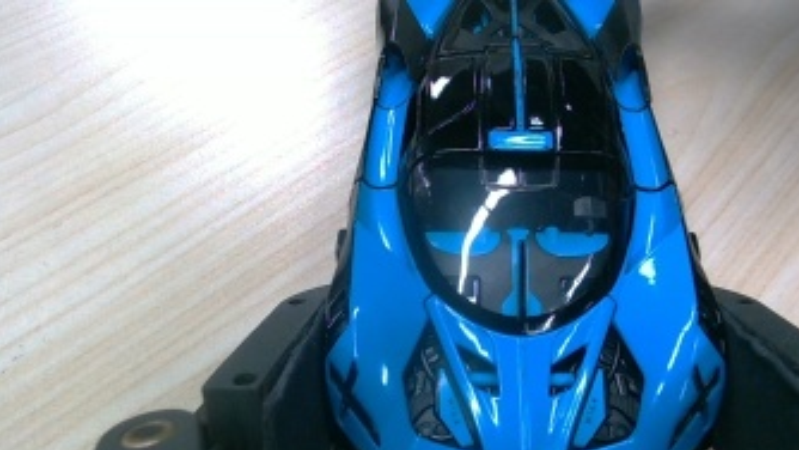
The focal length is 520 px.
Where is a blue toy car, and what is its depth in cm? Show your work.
Pixel: (525, 343)
Opposite edges: (336, 278), (704, 278)
Size in the image = 704 − 336 = 368 px
True size ≈ 5.8 cm
Depth = focal length × true size / size in the image = 520 × 5.8 / 368 = 8.2 cm
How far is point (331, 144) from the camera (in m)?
0.139
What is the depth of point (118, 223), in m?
0.126
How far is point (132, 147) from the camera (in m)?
0.138
